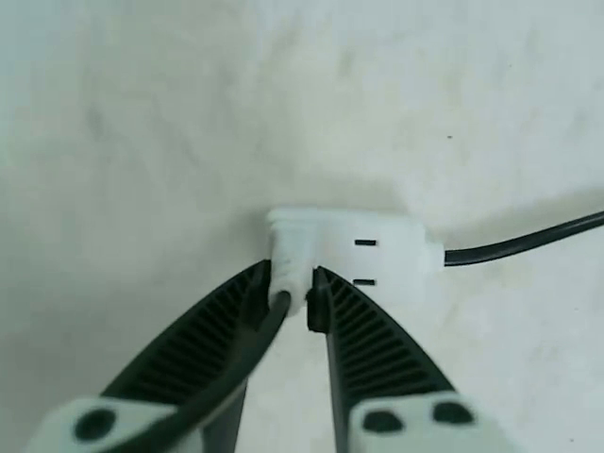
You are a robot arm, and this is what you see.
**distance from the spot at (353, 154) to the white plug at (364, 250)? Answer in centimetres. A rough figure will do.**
3 centimetres

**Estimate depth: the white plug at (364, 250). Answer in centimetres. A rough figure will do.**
14 centimetres

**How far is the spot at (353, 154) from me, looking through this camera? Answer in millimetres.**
138 millimetres

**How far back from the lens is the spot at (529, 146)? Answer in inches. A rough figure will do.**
5 inches

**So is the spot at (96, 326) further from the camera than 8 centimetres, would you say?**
Yes

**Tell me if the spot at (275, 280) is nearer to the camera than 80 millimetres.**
No

